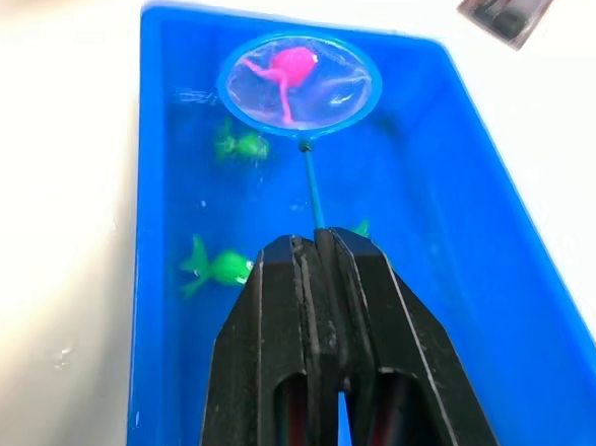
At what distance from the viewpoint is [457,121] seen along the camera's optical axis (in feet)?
0.790

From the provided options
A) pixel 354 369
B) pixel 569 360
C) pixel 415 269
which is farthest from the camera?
pixel 415 269

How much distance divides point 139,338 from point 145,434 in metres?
0.029

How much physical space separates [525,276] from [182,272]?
0.172 metres

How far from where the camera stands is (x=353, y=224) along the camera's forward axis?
0.244 m

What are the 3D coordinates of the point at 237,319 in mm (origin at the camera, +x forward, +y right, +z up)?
(64, -10, -16)

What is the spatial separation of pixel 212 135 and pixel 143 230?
0.108 metres

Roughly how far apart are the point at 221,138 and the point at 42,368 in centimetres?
15.3

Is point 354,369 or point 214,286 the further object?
point 214,286

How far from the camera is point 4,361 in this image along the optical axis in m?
0.181

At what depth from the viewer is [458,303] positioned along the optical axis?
0.234 m

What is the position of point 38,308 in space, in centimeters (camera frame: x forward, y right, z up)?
(19.5, -13.0, -4.3)

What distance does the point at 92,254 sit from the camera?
21.3cm

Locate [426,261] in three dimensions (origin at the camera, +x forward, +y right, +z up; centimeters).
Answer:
(24.8, 8.0, -2.4)

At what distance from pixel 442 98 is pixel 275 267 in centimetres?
22.2

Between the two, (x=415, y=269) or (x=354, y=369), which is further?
(x=415, y=269)

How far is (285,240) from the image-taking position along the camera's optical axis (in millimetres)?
82

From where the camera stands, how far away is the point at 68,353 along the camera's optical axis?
18.9 centimetres

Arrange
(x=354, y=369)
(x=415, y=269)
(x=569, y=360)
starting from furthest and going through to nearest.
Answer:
(x=415, y=269), (x=569, y=360), (x=354, y=369)

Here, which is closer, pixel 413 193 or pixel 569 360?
pixel 569 360

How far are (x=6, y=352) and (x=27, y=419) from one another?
3.3 centimetres

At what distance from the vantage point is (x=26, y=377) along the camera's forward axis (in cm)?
18.0

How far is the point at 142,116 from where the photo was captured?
179mm
